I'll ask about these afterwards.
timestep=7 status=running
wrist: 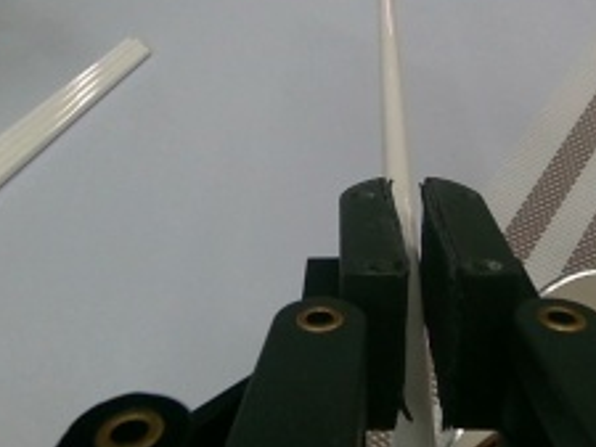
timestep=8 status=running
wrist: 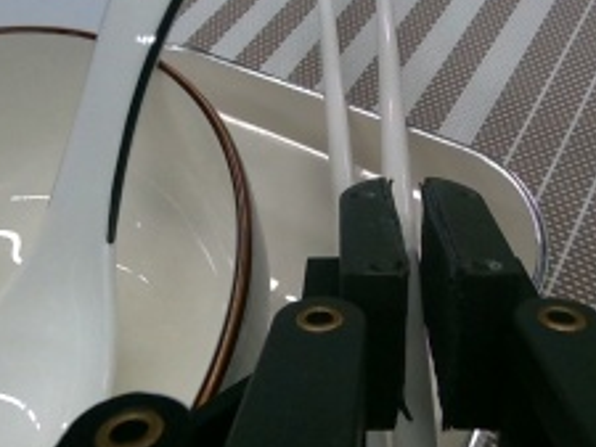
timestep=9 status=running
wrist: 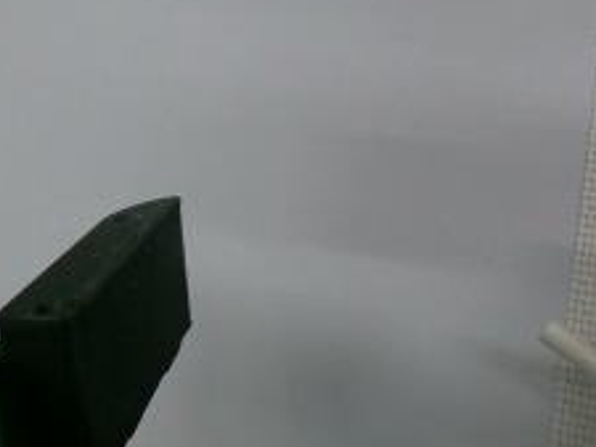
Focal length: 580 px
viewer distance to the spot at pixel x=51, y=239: 158 millimetres
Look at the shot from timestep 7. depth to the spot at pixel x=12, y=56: 297 millimetres
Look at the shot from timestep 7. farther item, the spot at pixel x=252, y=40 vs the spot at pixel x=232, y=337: The spot at pixel x=252, y=40
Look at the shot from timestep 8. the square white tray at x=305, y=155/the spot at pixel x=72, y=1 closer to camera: The square white tray at x=305, y=155
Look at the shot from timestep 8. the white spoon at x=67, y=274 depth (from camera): 123 millimetres
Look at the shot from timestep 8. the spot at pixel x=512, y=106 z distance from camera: 177 millimetres
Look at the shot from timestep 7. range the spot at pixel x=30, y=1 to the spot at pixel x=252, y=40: 138 millimetres
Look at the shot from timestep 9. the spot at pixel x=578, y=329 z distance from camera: 110 millimetres
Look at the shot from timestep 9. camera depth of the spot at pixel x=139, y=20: 164 millimetres
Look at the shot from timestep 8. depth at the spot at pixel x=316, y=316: 72 millimetres
